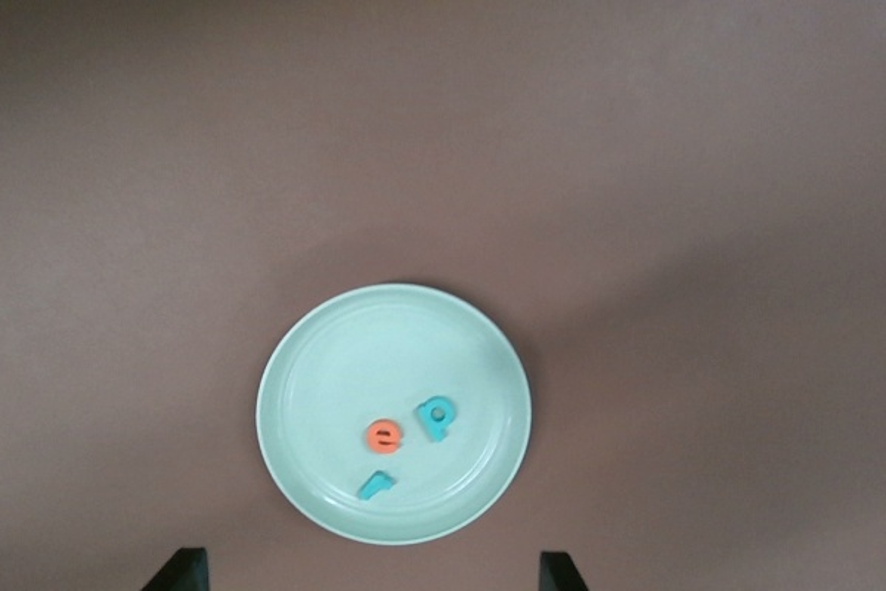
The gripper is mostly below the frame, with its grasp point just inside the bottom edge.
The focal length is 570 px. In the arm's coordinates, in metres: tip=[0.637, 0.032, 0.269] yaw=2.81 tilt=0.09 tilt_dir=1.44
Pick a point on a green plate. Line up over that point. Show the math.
Green plate: pixel (378, 350)
Spot straight below the gripper: (392, 365)
Gap right in the image ≈ -0.010 m
Gap up in the image ≈ 0.011 m
Image right, in the arm's axes = (cos(yaw), sin(yaw)) = (cos(2.81), sin(2.81)) = (-0.946, 0.326)
Image up, in the arm's axes = (-sin(yaw), cos(yaw)) = (-0.326, -0.946)
Move = gap right × image right + gap up × image up = -0.010 × (-0.946, 0.326) + 0.011 × (-0.326, -0.946) = (0.006, -0.014) m
Target = tip + move = (0.637, 0.032) + (0.006, -0.014) = (0.643, 0.018) m
Length of the move = √(0.006² + (-0.014)²) = 0.015 m
Lined up before the move (within 0.02 m)? 0.015 < 0.02, so yes
